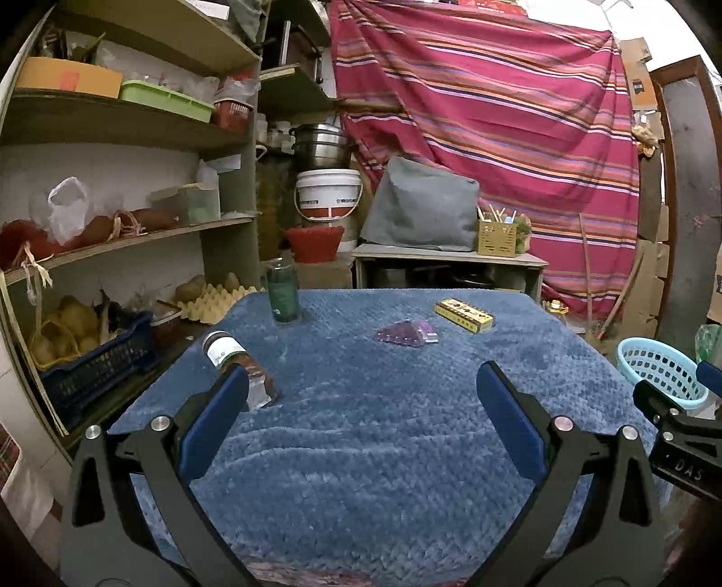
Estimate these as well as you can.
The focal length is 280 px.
Operator: In this picture, how far from the camera is the spot at pixel (x=153, y=212)? Roughly is fine. Answer in a sentence.
Robot: The spot at pixel (x=153, y=212) sits 54cm from the camera.
Operator: distance from camera to the spot at pixel (x=195, y=168)? Roughly is fine. Answer in a sentence.
Robot: Judging by eye, the spot at pixel (x=195, y=168) is 86cm from the camera.
Operator: Depth reading at the spot at pixel (x=271, y=453)? Roughly is fine. Answer in a sentence.
Robot: From the viewpoint of this photo, the spot at pixel (x=271, y=453) is 23cm away.
Operator: Give the depth of the spot at pixel (x=422, y=160) relative to the camera. Roughly is fine. Answer in a sentence.
Robot: The spot at pixel (x=422, y=160) appears at a camera distance of 121cm.
Operator: Work out how far the spot at pixel (x=314, y=459) is from the camera's viewpoint. Roughly is fine. Answer in a sentence.
Robot: The spot at pixel (x=314, y=459) is at a depth of 23cm.
